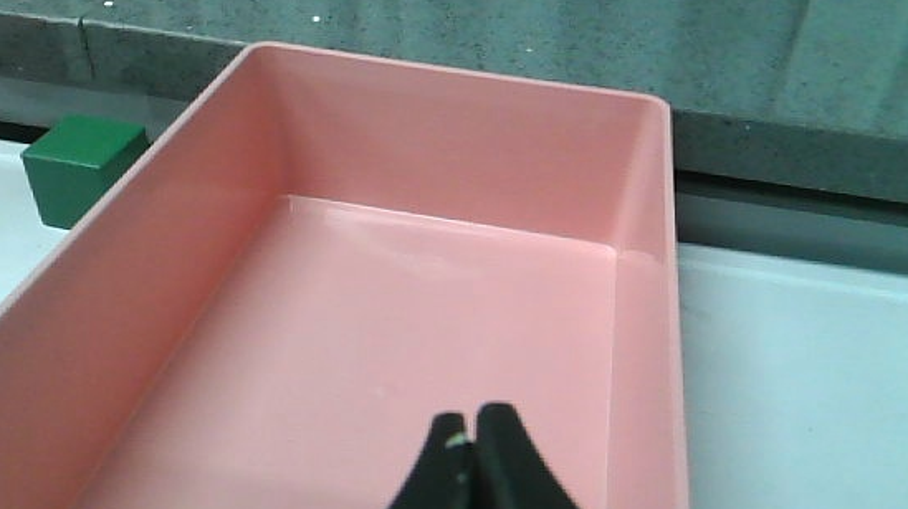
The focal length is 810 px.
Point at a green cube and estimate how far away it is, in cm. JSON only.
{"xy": [73, 164], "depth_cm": 45.6}
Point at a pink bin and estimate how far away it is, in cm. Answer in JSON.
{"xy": [361, 247], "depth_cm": 48.1}
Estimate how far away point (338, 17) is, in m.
0.527
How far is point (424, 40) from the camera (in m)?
0.510
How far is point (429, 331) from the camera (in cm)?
42.9
